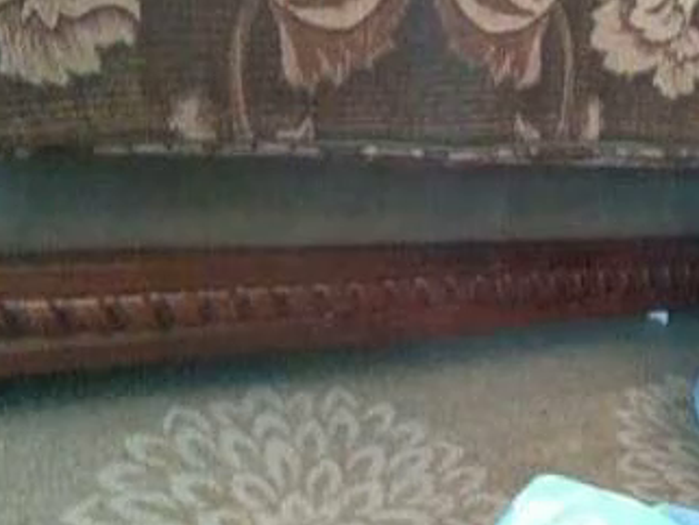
viewer distance to point [464, 371]	35.8 inches
true distance point [464, 371] to point [636, 445]	9.1 inches
lens-to-point [636, 445] distance	32.9 inches
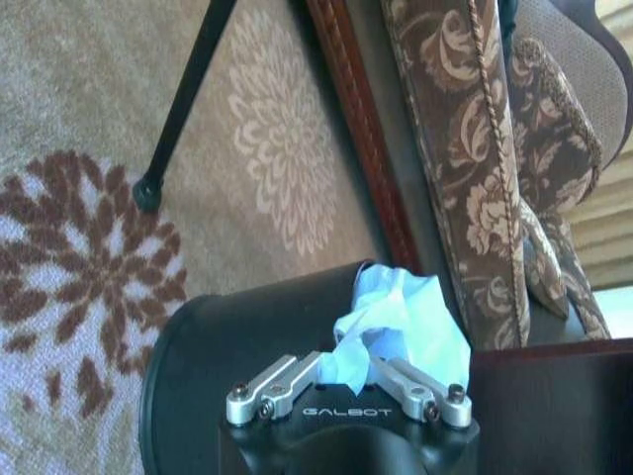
viewer distance to point [267, 128]	26.5 inches
true distance point [267, 128] to point [579, 220]	111.5 inches
lens-to-point [504, 288] distance	38.8 inches
